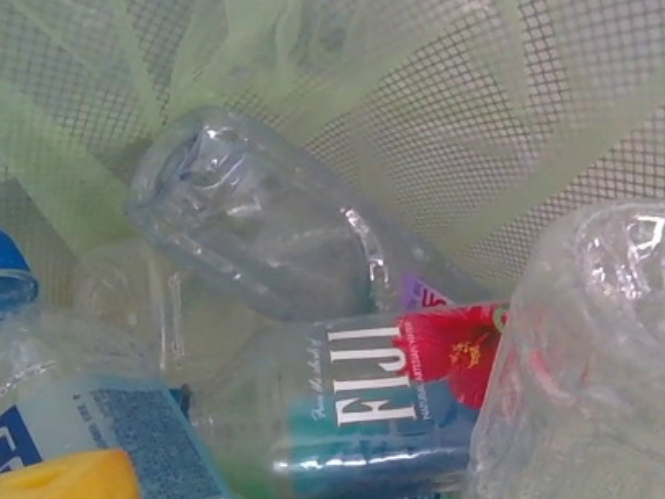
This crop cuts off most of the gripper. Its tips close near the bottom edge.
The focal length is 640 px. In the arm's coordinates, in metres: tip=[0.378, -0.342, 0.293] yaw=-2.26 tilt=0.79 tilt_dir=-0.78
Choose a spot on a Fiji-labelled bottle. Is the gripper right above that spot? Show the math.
Fiji-labelled bottle: pixel (372, 415)
Where the gripper would land: (374, 475)
Offset right in the picture ≈ 0.000 m
Offset up in the picture ≈ 0.018 m
Picture right, in the arm's axes = (cos(yaw), sin(yaw)) = (cos(-2.26), sin(-2.26)) = (-0.636, -0.772)
Picture up, in the arm's axes = (-sin(yaw), cos(yaw)) = (0.772, -0.636)
Move = offset right · picture right + offset up · picture up = 0.000 · (-0.636, -0.772) + 0.018 · (0.772, -0.636) = (0.014, -0.011) m
Goal = tip + move = (0.378, -0.342) + (0.014, -0.011) = (0.392, -0.353) m
Length of the move = √(0.014² + (-0.011)²) = 0.018 m
Lined up (within 0.02 m)? 0.018 < 0.02, so yes
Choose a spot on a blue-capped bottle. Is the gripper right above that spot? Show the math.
Blue-capped bottle: pixel (13, 374)
Where the gripper would land: (374, 475)
Offset right in the picture ≈ -0.085 m
Offset up in the picture ≈ 0.022 m
Picture right, in the arm's axes = (cos(yaw), sin(yaw)) = (cos(-2.26), sin(-2.26)) = (-0.636, -0.772)
Picture up, in the arm's axes = (-sin(yaw), cos(yaw)) = (0.772, -0.636)
Move = offset right · picture right + offset up · picture up = -0.085 · (-0.636, -0.772) + 0.022 · (0.772, -0.636) = (0.071, 0.052) m
Goal = tip + move = (0.378, -0.342) + (0.071, 0.052) = (0.449, -0.290) m
Length of the move = √(0.071² + 0.052²) = 0.088 m
Lined up (within 0.02 m)? 0.088 ≥ 0.02, so no
